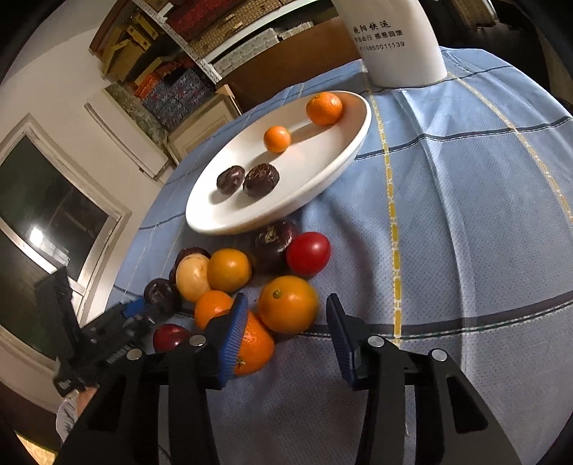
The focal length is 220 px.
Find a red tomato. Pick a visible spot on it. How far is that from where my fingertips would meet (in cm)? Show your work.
Where the fingertips would meet: at (289, 304), depth ~ 12.9 cm
Red tomato: at (309, 250), depth ~ 14.2 cm
Ahead = object depth - fingertip depth = 14.2 - 12.9 = 1.3 cm
Right of the fingertips ~ 1.3 cm
Down from the fingertips ~ -3.2 cm
Total distance = sqrt(ahead**2 + right**2 + down**2) = sqrt(1.3**2 + 1.3**2 + (-3.2)**2) = 3.7 cm
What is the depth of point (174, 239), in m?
0.330
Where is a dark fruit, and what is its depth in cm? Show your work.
Location: (261, 180)
Edges: (248, 195), (272, 165)
Span in pixels = sqrt((272 - 248)**2 + (195 - 165)**2) = 38 px
True span ~ 4.1 cm
Depth = focal length * true span / span in pixels = 220 * 4.1 / 38 = 23.7 cm
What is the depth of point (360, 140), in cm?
15.5
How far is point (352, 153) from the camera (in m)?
0.156
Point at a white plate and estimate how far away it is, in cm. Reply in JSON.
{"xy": [319, 154], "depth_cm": 22.5}
